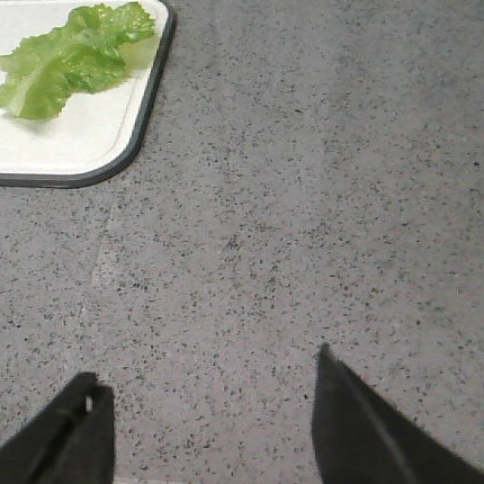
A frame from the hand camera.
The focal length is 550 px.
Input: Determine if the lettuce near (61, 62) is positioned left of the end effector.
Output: yep
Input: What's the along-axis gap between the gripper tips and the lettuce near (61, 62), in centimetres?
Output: 36.9 cm
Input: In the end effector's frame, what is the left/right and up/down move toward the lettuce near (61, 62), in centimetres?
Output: left: 11.5 cm, up: 6.0 cm
